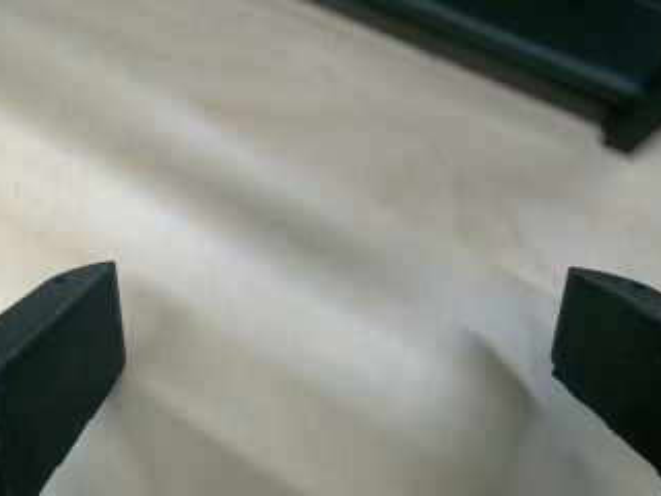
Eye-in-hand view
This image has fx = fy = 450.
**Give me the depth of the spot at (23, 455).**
~55 mm

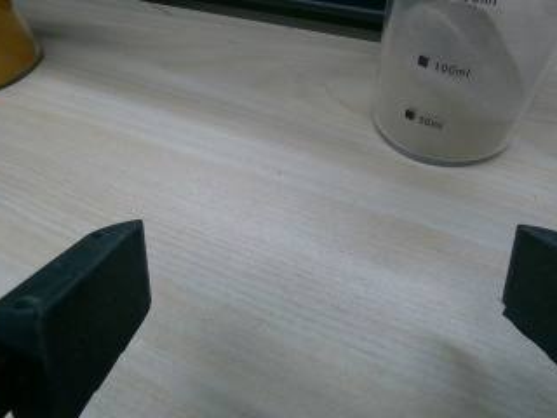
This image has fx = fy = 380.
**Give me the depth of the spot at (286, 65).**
~195 mm

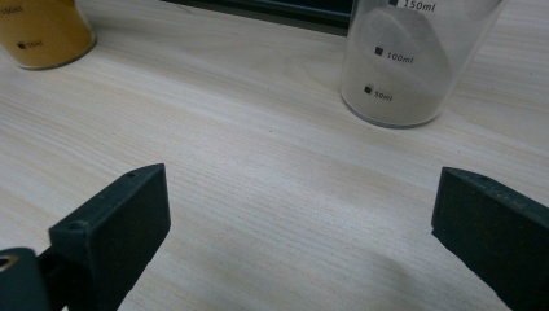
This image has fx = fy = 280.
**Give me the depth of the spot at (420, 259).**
~108 mm

